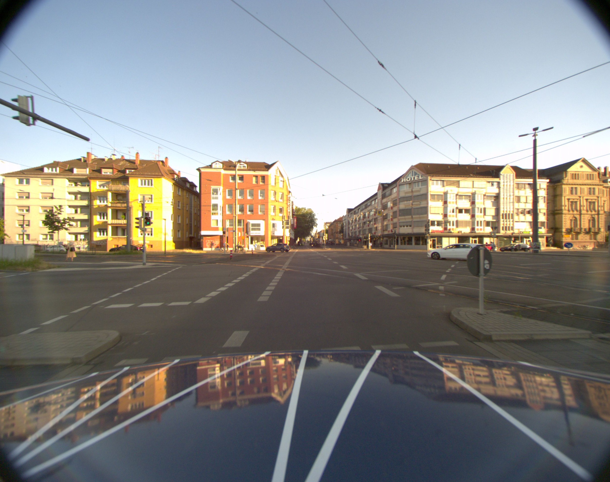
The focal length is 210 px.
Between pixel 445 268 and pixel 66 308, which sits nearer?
pixel 66 308

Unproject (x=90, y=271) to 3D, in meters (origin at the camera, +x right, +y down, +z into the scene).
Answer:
(-12.28, 1.56, 12.19)

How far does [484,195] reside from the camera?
160ft

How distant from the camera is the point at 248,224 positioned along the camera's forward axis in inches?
1796

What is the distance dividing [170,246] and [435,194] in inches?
2410

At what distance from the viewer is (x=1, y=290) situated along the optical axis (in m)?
7.69

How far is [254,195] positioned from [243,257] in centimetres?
3137

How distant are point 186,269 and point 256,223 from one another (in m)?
33.1

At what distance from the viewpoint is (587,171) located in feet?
170

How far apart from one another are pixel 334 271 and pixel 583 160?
262ft

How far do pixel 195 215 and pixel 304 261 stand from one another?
49.1 meters

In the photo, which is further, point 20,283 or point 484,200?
point 484,200

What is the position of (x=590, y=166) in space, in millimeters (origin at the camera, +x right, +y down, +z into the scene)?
(69235, -18591, 52134)

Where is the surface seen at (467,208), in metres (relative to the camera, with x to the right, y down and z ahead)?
(37.88, -8.10, 50.44)

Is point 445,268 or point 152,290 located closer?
point 152,290

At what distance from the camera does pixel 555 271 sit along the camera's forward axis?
1170 cm

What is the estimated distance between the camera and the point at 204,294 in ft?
22.7

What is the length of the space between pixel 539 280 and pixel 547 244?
66357 mm

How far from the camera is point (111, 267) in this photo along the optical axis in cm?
1358

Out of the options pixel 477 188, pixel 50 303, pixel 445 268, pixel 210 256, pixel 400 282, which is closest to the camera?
pixel 50 303

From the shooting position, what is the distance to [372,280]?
917 cm

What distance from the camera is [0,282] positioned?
917 centimetres

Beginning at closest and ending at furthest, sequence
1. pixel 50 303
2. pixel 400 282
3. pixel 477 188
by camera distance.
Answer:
1. pixel 50 303
2. pixel 400 282
3. pixel 477 188
